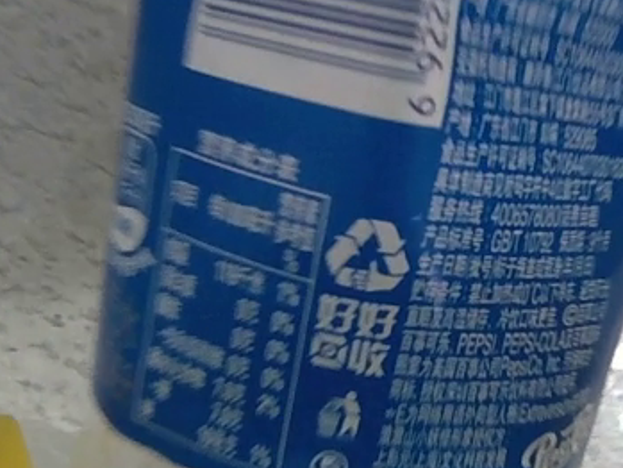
point (102, 399) or point (618, 406) farther away: Point (618, 406).
viewer distance to point (323, 300): 66 mm.
range to point (513, 252): 65 mm.
point (161, 190) / point (602, 74) distance: 44 mm.
